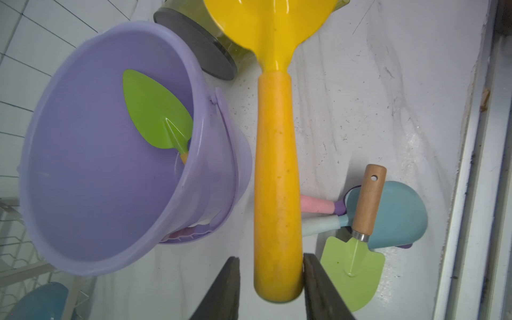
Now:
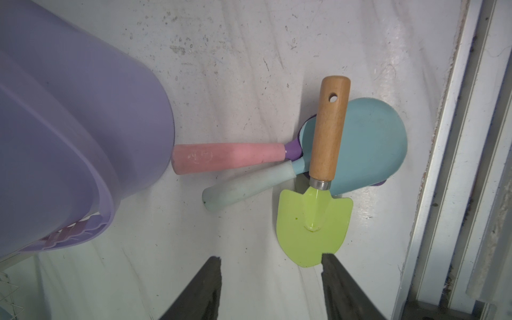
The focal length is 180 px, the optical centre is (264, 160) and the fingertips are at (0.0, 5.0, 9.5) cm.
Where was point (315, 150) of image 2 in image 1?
[359, 210]
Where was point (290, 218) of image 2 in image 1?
[333, 261]
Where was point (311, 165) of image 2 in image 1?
[354, 221]
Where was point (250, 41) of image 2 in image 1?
[315, 130]
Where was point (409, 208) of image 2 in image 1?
[432, 275]
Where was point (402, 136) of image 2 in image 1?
[423, 213]
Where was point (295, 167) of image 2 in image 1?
[340, 220]
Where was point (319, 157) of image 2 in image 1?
[362, 216]
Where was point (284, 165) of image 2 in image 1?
[332, 217]
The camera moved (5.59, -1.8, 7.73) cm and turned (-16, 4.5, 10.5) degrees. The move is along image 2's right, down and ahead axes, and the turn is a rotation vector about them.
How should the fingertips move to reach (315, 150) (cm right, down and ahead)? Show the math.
Same point in image 1: (359, 210)
Lens distortion: small
Corrected for the turn = (359, 210) rotated by (16, -4.5, -10.5) degrees = (342, 142)
Shift in x = 342 - 315 = 27 px
Pixels from centre = 342 - 264 = 78 px
Depth = (focal length * move right - pixels from centre * move ahead) / shift = (180 * 5.59 - 78 * 7.73) / 27 = (1006.2 - 602.94) / 27 = 403.26 / 27 = 14.9 cm
Right of the camera = (x - centre x) * depth / focal length = (315 - 264) * 14.9 / 180 = 4.2 cm
Down from the camera = (y - centre y) * depth / focal length = (150 - 160) * 14.9 / 180 = -0.8 cm
From the fingertips = (right, down, depth) - fingertips = (4.2, -0.8, 14.9) - (0.0, 5.0, 9.5) = (4.2, -5.8, 5.4) cm
Between the fingers? no
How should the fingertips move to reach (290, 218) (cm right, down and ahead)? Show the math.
Same point in image 1: (333, 261)
Lens distortion: small
Corrected for the turn = (333, 261) rotated by (16, -4.5, -10.5) degrees = (322, 190)
Shift in x = 322 - 290 = 32 px
Pixels from centre = 322 - 264 = 58 px
Depth = (focal length * move right - pixels from centre * move ahead) / shift = (180 * 5.59 - 58 * 7.73) / 32 = (1006.2 - 448.34) / 32 = 557.86 / 32 = 17.4 cm
Right of the camera ≈ 2.5 cm
Down from the camera ≈ 5.2 cm
From the fingertips = (right, down, depth) - fingertips = (2.5, 5.2, 17.4) - (0.0, 5.0, 9.5) = (2.5, 0.2, 7.9) cm
Between the fingers? no
